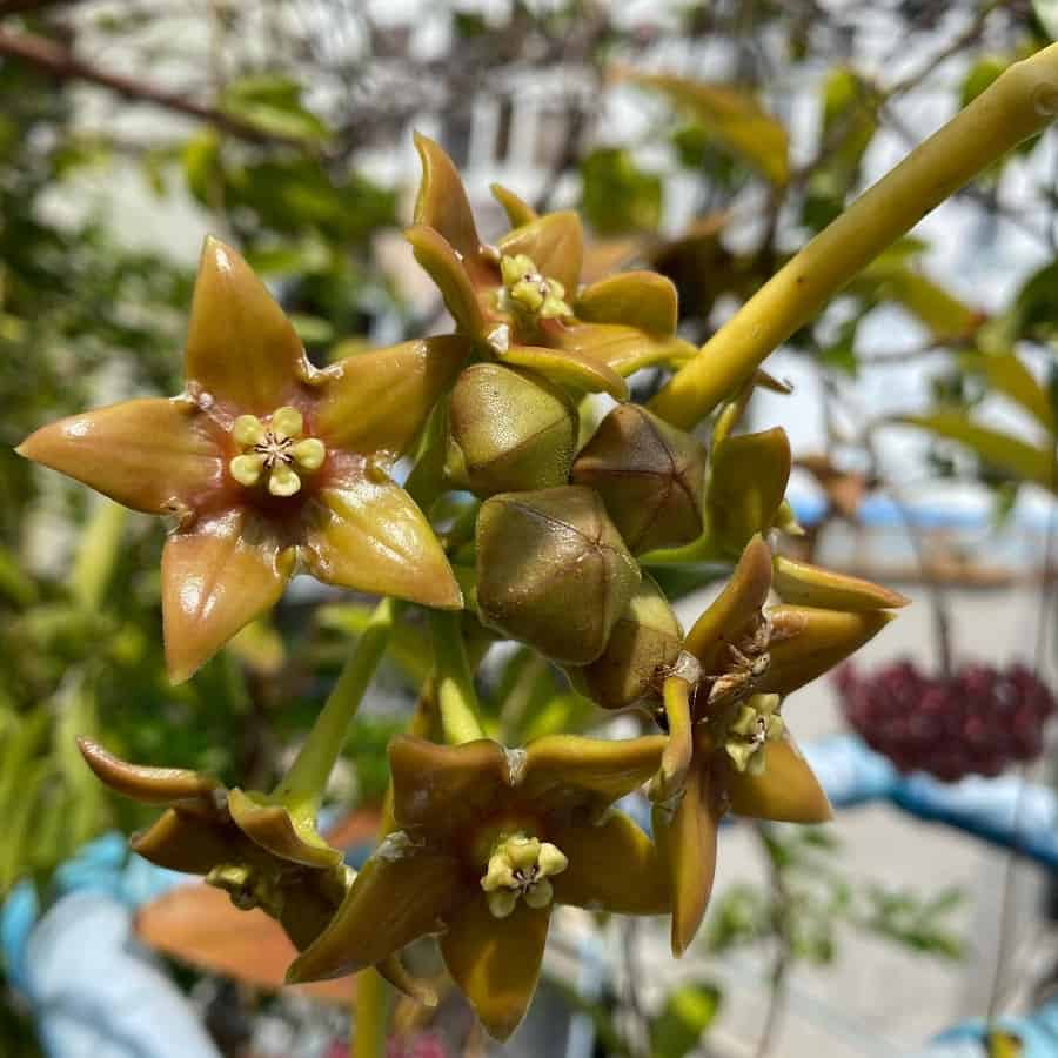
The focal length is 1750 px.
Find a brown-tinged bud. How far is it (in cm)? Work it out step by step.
Pixel: (553, 570)
Edges: (515, 493), (595, 657)
Apparent size = √((595 − 515)² + (657 − 493)²) = 182 px
Real size ≈ 1.5 cm
Distance = focal length × real size ÷ apparent size = 1750 × 1.5 ÷ 182 = 14.4 cm
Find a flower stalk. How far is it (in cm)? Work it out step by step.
Pixel: (336, 718)
Edges: (292, 812), (390, 598)
Apparent size = √((390 − 292)² + (812 − 598)²) = 235 px
Real size ≈ 2.3 cm
Distance = focal length × real size ÷ apparent size = 1750 × 2.3 ÷ 235 = 17.1 cm
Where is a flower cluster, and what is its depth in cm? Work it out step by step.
Pixel: (520, 582)
Edges: (216, 243), (675, 949)
Apparent size = √((675 − 216)² + (949 − 243)²) = 842 px
Real size ≈ 7.4 cm
Distance = focal length × real size ÷ apparent size = 1750 × 7.4 ÷ 842 = 15.4 cm
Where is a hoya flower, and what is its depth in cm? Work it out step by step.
Pixel: (268, 464)
Edges: (21, 454), (409, 496)
Apparent size = √((409 − 21)² + (496 − 454)²) = 390 px
Real size ≈ 3.5 cm
Distance = focal length × real size ÷ apparent size = 1750 × 3.5 ÷ 390 = 15.7 cm
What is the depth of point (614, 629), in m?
0.15
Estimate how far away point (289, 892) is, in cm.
15.9
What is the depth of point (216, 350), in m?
0.16
